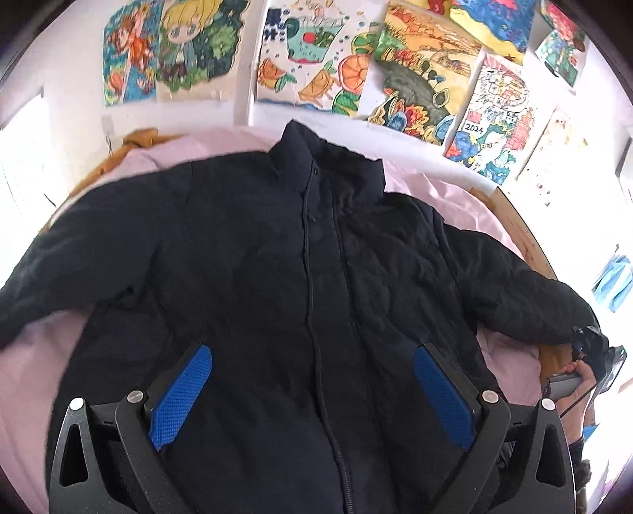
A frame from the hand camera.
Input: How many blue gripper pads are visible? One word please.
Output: Two
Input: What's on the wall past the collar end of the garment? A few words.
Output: Colourful illustrated pictures
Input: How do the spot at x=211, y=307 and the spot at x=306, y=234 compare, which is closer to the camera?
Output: spot at x=211, y=307
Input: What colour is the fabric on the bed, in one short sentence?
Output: The fabric is light pink.
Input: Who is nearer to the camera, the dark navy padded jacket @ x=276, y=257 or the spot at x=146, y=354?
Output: spot at x=146, y=354
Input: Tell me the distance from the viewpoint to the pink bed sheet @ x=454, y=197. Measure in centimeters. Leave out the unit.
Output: 51.3
